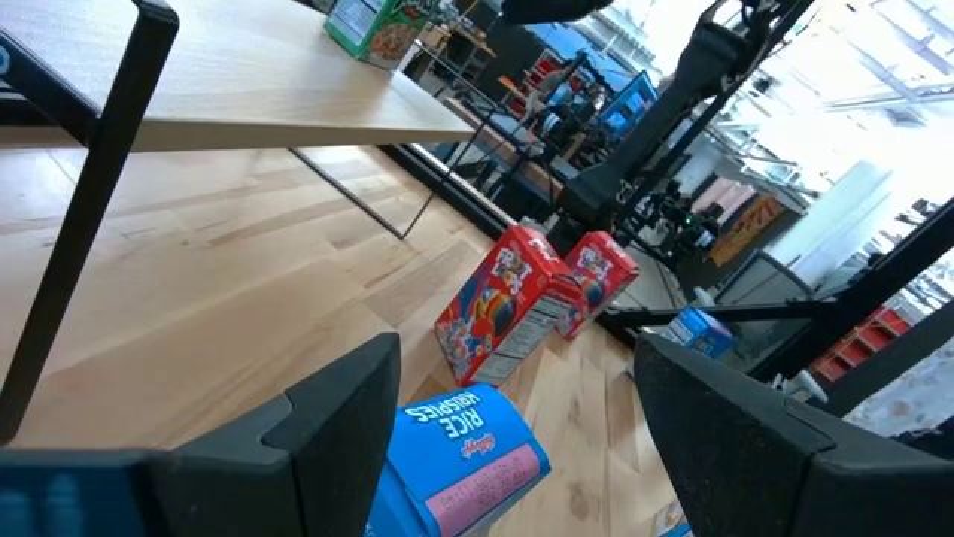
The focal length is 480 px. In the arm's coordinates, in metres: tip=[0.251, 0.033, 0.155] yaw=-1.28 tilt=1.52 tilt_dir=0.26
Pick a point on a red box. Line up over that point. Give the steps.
Red box: pixel (517, 296)
Going straight down, the gripper lands at: (415, 483)
Offset right in the picture: about 0.073 m
Offset up in the picture: about 0.243 m
Picture right, in the arm's axes = (cos(yaw), sin(yaw)) = (cos(-1.28), sin(-1.28)) = (0.287, -0.958)
Picture up, in the arm's axes = (-sin(yaw), cos(yaw)) = (0.958, 0.287)
Move = offset right * picture right + offset up * picture up = 0.073 * (0.287, -0.958) + 0.243 * (0.958, 0.287) = (0.254, 0.000) m
New position = tip + move = (0.251, 0.033) + (0.254, 0.000) = (0.505, 0.033) m
Distance to move = sqrt(0.254^2 + 0.000^2) = 0.254 m
Lined up to begin with (within 0.02 m)? 0.254 >= 0.02, so no
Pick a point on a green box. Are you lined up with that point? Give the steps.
Green box: pixel (376, 27)
Going straight down, the gripper lands at: (415, 483)
Offset right in the picture: about -0.134 m
Offset up in the picture: about 0.358 m
Picture right, in the arm's axes = (cos(yaw), sin(yaw)) = (cos(-1.28), sin(-1.28)) = (0.287, -0.958)
Picture up, in the arm's axes = (-sin(yaw), cos(yaw)) = (0.958, 0.287)
Move = offset right * picture right + offset up * picture up = -0.134 * (0.287, -0.958) + 0.358 * (0.958, 0.287) = (0.305, 0.231) m
New position = tip + move = (0.251, 0.033) + (0.305, 0.231) = (0.556, 0.264) m
Distance to move = sqrt(0.305^2 + 0.231^2) = 0.383 m
Lined up (within 0.02 m)? 0.383 >= 0.02, so no
